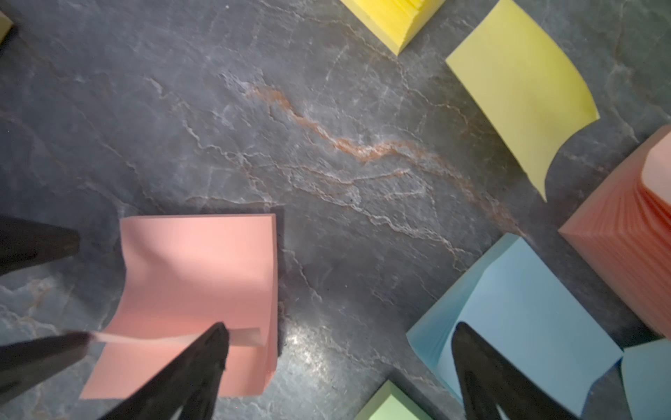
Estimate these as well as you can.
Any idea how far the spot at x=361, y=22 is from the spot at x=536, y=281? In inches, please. 6.1
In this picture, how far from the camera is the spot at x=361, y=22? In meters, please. 0.130
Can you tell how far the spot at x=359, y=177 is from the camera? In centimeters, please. 13.0
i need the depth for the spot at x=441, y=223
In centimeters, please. 13.0
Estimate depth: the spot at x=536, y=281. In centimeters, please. 11.7
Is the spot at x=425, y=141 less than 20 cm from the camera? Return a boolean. true
